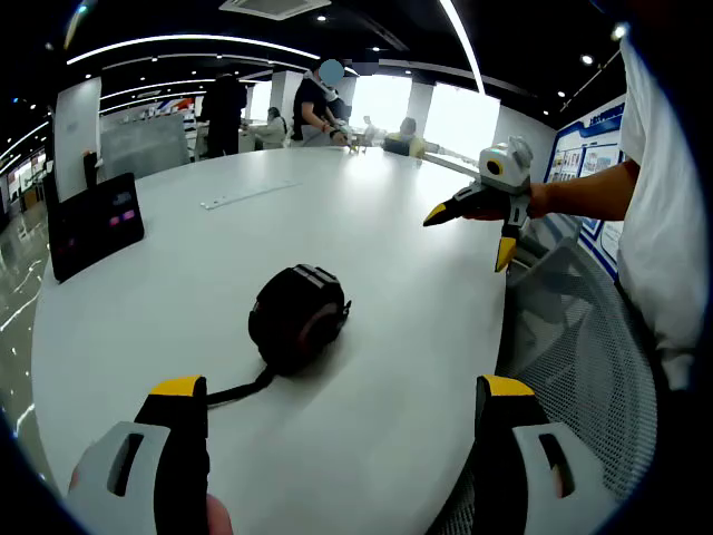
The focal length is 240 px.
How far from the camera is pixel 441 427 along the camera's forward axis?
0.172 meters

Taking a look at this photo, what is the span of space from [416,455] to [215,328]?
0.235 meters

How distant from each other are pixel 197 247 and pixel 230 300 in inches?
5.84

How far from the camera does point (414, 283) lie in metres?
0.344

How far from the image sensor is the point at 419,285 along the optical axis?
0.339 meters

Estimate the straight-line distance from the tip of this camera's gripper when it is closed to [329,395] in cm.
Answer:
9.2

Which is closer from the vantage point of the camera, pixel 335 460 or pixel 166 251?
pixel 335 460

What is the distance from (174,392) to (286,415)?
119 millimetres

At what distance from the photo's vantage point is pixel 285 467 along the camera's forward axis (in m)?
0.127

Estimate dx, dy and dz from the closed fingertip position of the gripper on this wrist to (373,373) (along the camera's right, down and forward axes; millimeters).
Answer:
(19, 42, 99)

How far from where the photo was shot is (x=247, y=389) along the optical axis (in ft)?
0.548

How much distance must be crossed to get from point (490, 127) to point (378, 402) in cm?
548.5

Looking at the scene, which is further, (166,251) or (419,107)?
(419,107)

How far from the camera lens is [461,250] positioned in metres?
0.472

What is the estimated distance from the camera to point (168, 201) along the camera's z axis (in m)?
0.468

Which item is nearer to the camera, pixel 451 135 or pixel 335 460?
pixel 335 460

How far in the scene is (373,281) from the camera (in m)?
0.332

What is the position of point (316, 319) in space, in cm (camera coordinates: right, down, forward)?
(-2.5, 3.6, 17.4)

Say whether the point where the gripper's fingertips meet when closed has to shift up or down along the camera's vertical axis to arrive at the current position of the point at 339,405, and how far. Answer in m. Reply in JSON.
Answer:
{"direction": "down", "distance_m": 0.059}

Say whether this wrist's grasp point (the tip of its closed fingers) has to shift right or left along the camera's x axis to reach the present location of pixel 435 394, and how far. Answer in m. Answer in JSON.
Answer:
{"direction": "right", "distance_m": 0.081}

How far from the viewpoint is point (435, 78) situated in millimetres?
3663

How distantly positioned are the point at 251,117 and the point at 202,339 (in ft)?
22.627

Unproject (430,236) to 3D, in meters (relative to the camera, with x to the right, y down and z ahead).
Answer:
(0.176, -0.075, 0.495)

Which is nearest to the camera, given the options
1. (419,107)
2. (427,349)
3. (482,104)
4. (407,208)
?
(427,349)

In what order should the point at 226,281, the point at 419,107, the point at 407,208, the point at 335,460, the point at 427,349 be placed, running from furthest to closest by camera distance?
the point at 419,107
the point at 407,208
the point at 226,281
the point at 427,349
the point at 335,460

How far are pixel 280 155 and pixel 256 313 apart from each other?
110.4 centimetres

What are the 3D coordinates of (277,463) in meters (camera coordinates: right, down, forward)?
(-0.055, 0.146, 0.128)
